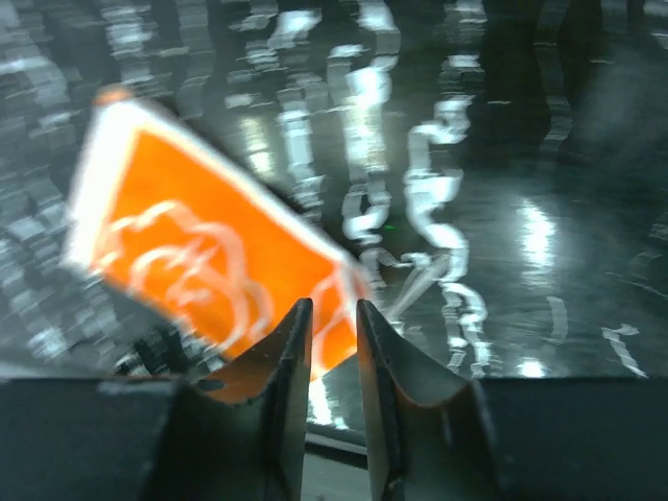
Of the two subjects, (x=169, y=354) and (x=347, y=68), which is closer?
(x=347, y=68)

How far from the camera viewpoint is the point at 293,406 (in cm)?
10.7

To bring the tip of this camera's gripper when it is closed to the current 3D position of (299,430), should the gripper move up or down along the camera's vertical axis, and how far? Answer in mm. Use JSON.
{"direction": "down", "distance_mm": 33}

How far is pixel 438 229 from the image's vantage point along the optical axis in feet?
0.730

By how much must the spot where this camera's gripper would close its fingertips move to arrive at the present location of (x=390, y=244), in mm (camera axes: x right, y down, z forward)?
(32, -25, 90)

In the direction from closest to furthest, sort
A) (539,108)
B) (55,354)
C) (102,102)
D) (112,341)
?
(539,108)
(102,102)
(112,341)
(55,354)

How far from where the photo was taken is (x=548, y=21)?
0.164 metres

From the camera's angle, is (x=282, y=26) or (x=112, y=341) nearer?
(x=282, y=26)

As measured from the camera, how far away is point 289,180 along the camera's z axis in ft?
0.811

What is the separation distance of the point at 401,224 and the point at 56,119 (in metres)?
0.275

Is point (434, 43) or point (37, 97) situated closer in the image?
point (434, 43)

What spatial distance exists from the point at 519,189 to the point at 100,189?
0.885ft

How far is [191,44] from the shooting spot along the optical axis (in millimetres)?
233

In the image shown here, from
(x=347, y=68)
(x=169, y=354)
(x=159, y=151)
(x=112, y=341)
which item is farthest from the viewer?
(x=112, y=341)

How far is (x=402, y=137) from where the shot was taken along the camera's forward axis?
0.209 meters

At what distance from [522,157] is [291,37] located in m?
0.130

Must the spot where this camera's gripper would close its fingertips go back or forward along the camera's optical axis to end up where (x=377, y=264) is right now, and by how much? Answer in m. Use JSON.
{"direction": "forward", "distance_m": 0.100}

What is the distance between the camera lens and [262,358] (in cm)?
9.1

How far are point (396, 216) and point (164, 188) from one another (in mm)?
152

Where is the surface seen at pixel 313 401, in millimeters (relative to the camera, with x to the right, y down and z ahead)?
(-20, 120, 333)

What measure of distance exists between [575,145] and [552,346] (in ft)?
0.363

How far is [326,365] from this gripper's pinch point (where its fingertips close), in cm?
14.8

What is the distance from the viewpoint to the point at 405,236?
0.233 meters

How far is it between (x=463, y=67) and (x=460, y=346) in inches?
6.19

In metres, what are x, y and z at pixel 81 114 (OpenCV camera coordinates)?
(-0.187, -0.102, 0.294)

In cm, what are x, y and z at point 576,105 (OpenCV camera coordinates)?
(10.2, -6.4, 17.3)

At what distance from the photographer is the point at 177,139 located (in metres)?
0.247
